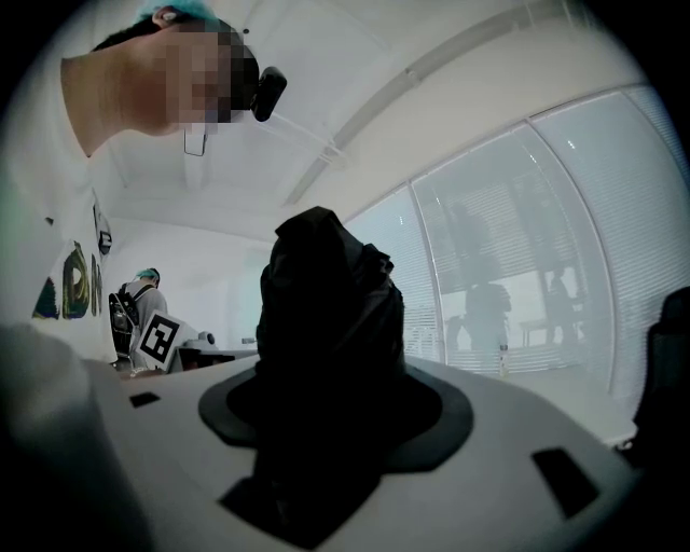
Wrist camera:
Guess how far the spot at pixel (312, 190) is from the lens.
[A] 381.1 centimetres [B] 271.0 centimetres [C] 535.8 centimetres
[B]

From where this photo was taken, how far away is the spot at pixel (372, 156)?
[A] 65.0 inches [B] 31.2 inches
[A]

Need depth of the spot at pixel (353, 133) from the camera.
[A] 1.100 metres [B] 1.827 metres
[B]

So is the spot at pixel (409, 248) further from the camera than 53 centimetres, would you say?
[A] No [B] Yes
[B]

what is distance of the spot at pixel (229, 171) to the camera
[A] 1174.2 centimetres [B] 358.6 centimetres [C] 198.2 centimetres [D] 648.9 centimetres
[C]

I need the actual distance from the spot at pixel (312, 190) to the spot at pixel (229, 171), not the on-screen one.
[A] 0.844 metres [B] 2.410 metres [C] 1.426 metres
[C]

